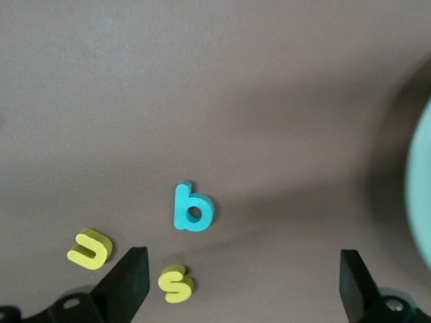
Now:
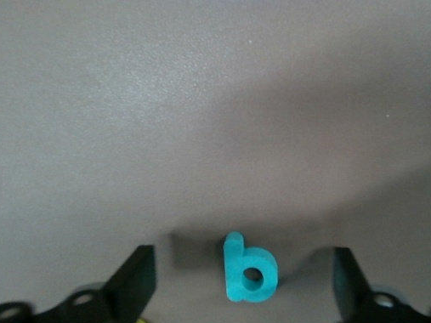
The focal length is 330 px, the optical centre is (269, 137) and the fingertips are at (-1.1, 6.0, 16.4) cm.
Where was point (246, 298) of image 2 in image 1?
[188, 228]
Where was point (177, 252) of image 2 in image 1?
[140, 188]
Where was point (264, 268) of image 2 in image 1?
[204, 208]
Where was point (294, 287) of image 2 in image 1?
[223, 224]
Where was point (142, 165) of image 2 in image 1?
[122, 122]
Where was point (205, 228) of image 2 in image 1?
[164, 173]
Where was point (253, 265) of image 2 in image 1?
[196, 205]
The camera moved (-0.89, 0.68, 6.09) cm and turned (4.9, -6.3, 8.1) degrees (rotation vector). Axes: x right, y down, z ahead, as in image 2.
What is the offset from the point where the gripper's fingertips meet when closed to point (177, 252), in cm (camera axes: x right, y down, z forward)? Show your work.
Same point in image 1: (140, 188)
Lens distortion: small
With the camera's turn undone = (140, 188) rotated by (-4.9, 6.3, -8.1) degrees = (188, 230)
Parallax in y = 230 - 252 = -22 px
Pixels from centre = 230 - 137 = 93 px
Depth = (focal length * move down - pixels from centre * move ahead) / parallax = (330 * 0.68 - 93 * 6.09) / (-22) = (224.4 - 566.37) / (-22) = -341.97 / (-22) = 15.5 cm
Right of the camera = (x - centre x) * depth / focal length = (177 - 269) * 15.5 / 330 = -4.3 cm
Down from the camera = (y - centre y) * depth / focal length = (252 - 137) * 15.5 / 330 = 5.4 cm
From the fingertips = (right, down, depth) - fingertips = (-4.3, 5.4, 15.5) - (-1.1, 6.0, 16.4) = (-3.2, -0.6, -0.9) cm
Between the fingers? maybe
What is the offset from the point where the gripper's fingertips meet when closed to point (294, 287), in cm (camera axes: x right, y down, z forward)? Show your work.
Same point in image 1: (223, 224)
Lens distortion: small
With the camera's turn undone = (223, 224) rotated by (-4.9, 6.3, -8.1) degrees = (274, 257)
Parallax in y = 257 - 287 = -30 px
Pixels from centre = 257 - 137 = 120 px
Depth = (focal length * move down - pixels from centre * move ahead) / parallax = (330 * 0.68 - 120 * 6.09) / (-30) = (224.4 - 730.8) / (-30) = -506.4 / (-30) = 16.9 cm
Right of the camera = (x - centre x) * depth / focal length = (294 - 269) * 16.9 / 330 = 1.3 cm
Down from the camera = (y - centre y) * depth / focal length = (287 - 137) * 16.9 / 330 = 7.7 cm
From the fingertips = (right, down, depth) - fingertips = (1.3, 7.7, 16.9) - (-1.1, 6.0, 16.4) = (2.4, 1.7, 0.5) cm
Between the fingers? no
